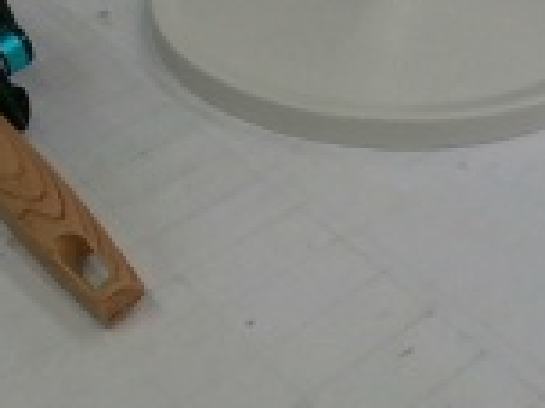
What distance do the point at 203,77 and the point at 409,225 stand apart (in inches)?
4.05

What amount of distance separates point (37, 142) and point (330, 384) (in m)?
0.152

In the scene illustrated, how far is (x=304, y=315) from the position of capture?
0.224 meters

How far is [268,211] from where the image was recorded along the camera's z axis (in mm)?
259

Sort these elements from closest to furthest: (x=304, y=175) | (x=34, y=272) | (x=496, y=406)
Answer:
(x=496, y=406) → (x=34, y=272) → (x=304, y=175)

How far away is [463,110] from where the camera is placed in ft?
0.914

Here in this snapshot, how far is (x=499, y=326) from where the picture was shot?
219 millimetres

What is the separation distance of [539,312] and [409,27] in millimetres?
142

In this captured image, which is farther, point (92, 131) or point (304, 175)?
point (92, 131)

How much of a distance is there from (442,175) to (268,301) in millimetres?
80

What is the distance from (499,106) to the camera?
0.915 ft

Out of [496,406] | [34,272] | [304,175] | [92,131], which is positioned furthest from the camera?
[92,131]

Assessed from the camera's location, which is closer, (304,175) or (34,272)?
(34,272)

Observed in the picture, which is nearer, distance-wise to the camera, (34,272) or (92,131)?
(34,272)

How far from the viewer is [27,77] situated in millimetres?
325

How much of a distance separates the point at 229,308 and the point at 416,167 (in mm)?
87

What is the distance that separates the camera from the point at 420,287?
0.231 m

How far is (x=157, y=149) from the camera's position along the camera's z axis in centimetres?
28.5

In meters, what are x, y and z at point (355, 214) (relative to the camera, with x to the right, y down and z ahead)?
(0.026, 0.004, 0.255)

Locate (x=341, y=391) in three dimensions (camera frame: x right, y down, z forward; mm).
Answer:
(18, 49, 203)

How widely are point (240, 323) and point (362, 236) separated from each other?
5.1 centimetres

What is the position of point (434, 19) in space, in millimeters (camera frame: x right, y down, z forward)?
(64, -72, 326)

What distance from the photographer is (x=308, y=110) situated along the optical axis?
0.927ft
